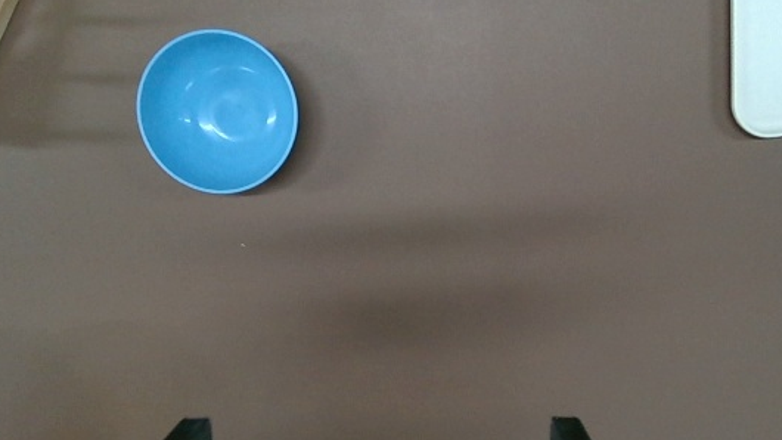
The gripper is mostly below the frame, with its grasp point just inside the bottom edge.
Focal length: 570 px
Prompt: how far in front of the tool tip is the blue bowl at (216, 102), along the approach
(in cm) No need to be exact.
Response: The blue bowl at (216, 102) is 36 cm ahead.

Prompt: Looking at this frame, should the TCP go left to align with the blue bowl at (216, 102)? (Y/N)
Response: Y.

